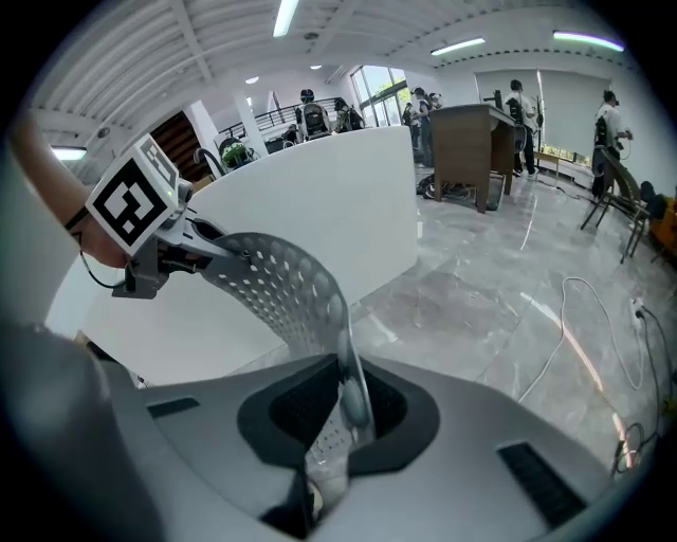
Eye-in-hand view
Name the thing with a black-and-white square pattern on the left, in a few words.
A fiducial marker cube
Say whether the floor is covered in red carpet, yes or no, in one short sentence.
No, the floor is grey and shiny.
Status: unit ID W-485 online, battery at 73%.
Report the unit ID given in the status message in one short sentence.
The unit ID is W-485.
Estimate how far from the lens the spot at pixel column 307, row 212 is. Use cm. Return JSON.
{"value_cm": 39.9}
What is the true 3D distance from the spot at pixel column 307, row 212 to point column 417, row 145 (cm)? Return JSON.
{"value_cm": 428.5}
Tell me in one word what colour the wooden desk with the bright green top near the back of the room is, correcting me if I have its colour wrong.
Brown
